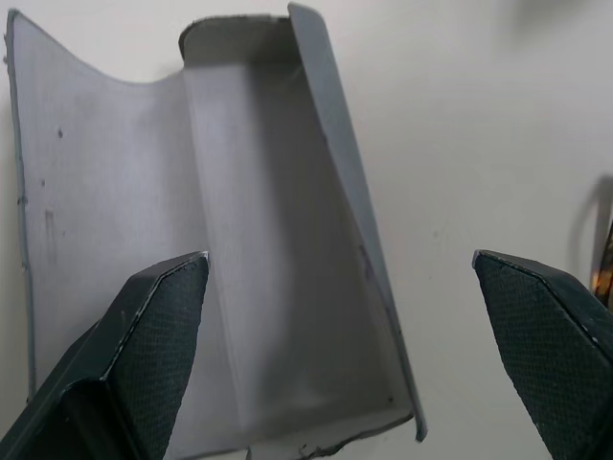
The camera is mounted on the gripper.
The range from the camera to the surface at 260,189 is 14.7 cm.
Between the surface at 593,179 and the surface at 225,381, the one closer to the camera is the surface at 225,381.
Of the surface at 572,423 and the surface at 251,31, the camera is farther from the surface at 251,31.
Relative to the camera, the surface at 348,245 sits at a depth of 13.9 cm.
The surface at 235,415 appears at a camera distance of 12.6 cm.
The surface at 225,381 and the surface at 260,189 are 7.1 cm apart.
